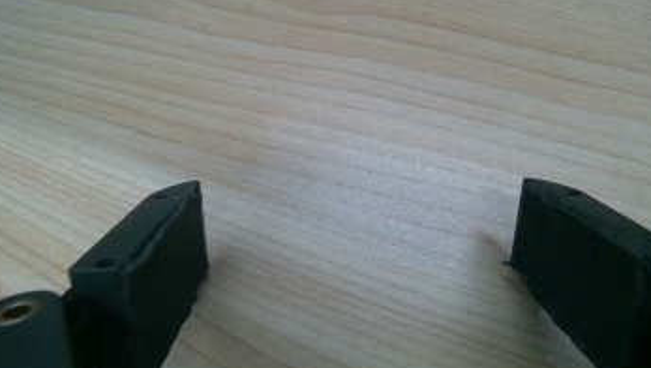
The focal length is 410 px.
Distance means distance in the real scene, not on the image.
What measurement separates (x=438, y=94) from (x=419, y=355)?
0.082 metres

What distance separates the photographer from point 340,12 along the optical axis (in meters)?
0.156

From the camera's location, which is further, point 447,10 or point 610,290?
point 447,10

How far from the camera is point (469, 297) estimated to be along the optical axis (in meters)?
0.108

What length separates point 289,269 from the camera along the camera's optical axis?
0.113m

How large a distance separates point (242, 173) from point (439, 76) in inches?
2.98

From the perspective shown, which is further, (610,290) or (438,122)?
(438,122)

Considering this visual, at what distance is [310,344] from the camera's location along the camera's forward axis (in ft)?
0.342

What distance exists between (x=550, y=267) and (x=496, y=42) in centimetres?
9.9

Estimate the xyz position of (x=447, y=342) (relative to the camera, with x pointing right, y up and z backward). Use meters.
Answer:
(0.031, -0.040, -0.104)

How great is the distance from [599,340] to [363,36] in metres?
0.120

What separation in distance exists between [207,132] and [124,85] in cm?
3.8

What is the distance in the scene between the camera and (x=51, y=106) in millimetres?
140

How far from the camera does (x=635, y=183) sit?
0.398ft

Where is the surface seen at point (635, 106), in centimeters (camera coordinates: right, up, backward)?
(10.3, 2.6, -13.4)

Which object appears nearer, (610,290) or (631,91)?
(610,290)

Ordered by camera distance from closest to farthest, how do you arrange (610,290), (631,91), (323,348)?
(610,290) → (323,348) → (631,91)

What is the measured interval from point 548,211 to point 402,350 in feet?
0.165

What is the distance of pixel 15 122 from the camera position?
0.137 m

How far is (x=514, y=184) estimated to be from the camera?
0.122 m

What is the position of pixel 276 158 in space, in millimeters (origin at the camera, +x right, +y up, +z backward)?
(-15, 8, -129)

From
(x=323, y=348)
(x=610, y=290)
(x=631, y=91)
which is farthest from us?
(x=631, y=91)

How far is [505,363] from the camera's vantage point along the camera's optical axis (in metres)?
0.101
